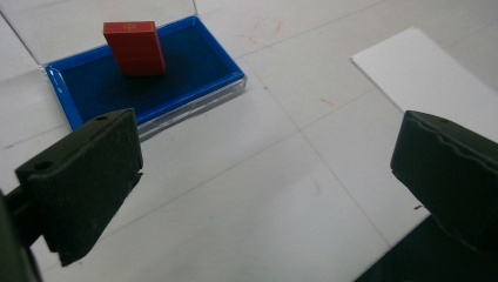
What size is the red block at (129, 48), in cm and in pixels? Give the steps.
Actual span: about 3.3 cm
Edge pixels: (111, 49), (160, 48)
Apparent span = sqrt((160 - 111)^2 + (49 - 48)^2) = 49 px
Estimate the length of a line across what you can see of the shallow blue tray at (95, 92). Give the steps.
Actual span: about 13.2 cm
Edge pixels: (61, 105), (224, 51)
Apparent span = sqrt((224 - 61)^2 + (105 - 51)^2) = 172 px
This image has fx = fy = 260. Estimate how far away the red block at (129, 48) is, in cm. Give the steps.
Depth = focal length * actual span / apparent span = 260 * 3.3 / 49 = 17.5 cm
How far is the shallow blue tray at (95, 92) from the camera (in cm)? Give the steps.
Depth = focal length * actual span / apparent span = 260 * 13.2 / 172 = 20.0 cm
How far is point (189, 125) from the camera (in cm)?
20.4
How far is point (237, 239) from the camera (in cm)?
16.9
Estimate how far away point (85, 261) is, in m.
0.153
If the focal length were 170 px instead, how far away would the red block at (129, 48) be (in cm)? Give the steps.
Depth = focal length * actual span / apparent span = 170 * 3.3 / 49 = 11.4 cm
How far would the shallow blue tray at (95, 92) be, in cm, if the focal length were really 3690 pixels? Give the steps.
Depth = focal length * actual span / apparent span = 3690 * 13.2 / 172 = 283.2 cm
